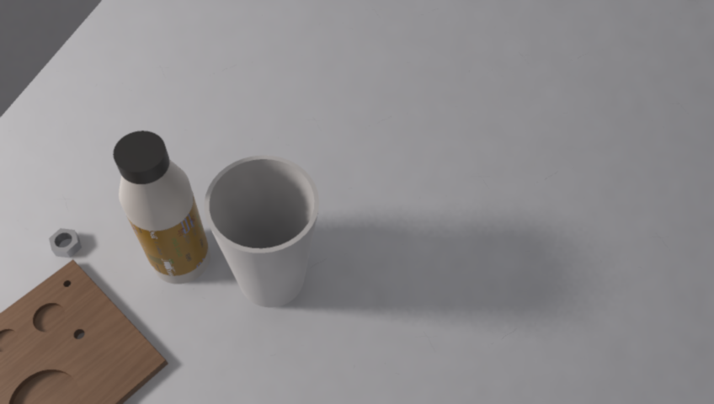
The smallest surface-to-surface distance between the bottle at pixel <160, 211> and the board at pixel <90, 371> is 36 mm.
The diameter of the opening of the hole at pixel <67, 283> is 5 mm.
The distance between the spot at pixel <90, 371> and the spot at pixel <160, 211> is 132 mm.
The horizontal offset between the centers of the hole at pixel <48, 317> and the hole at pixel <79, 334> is 27 mm.
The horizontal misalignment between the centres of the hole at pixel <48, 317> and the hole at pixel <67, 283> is 27 mm.
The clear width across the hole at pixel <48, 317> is 22 mm.
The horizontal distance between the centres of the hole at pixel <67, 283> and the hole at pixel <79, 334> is 42 mm.
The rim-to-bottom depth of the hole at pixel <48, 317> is 5 mm.
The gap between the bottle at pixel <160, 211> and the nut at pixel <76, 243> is 54 mm.
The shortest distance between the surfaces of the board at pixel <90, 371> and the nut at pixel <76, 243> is 7 mm.
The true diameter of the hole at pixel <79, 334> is 8 mm.
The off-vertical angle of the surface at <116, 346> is 90°.
